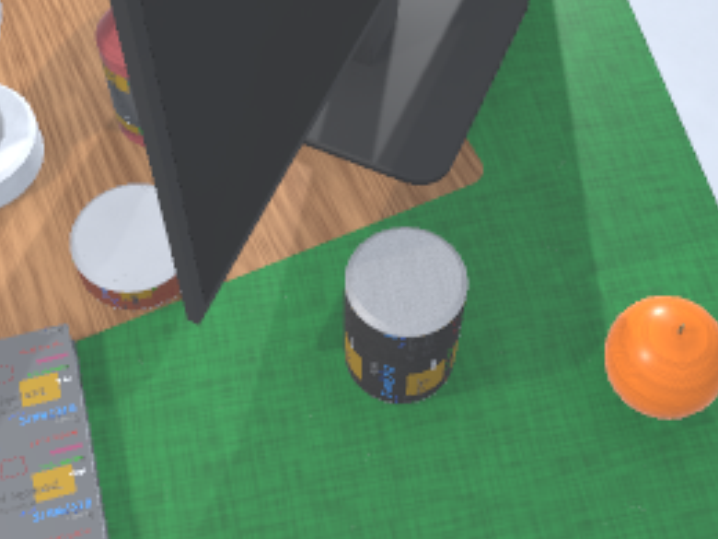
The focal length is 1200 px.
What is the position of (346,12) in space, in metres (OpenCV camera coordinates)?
(-0.008, -0.166, 0.765)

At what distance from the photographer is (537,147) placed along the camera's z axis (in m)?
0.898

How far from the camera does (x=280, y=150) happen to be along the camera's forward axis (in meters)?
0.743

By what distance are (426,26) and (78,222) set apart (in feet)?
1.034

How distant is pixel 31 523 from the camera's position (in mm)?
733

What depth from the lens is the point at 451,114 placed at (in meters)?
0.899

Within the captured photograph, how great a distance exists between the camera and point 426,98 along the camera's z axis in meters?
0.906

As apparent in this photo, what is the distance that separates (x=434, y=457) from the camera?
0.782 metres

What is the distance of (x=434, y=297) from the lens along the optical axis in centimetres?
71.3

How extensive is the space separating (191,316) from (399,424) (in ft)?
0.534

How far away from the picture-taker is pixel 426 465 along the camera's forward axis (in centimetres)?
77.9

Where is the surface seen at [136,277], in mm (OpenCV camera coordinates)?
(-147, 5, 802)

